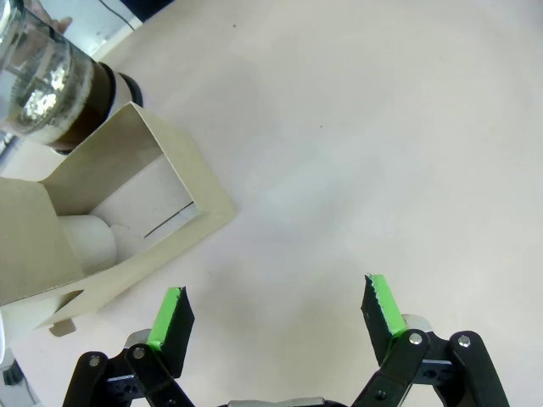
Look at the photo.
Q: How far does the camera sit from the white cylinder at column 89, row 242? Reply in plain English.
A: Around 22.2 cm.
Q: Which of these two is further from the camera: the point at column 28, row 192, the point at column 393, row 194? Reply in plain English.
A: I think the point at column 393, row 194.
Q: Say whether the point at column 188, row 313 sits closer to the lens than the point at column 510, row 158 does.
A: Yes
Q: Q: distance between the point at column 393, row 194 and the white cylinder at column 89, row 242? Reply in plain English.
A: 25.0 cm
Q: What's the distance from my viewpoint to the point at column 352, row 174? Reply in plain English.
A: Around 23.8 cm.
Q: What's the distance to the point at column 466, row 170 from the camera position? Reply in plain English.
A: I'd say 22.3 cm.
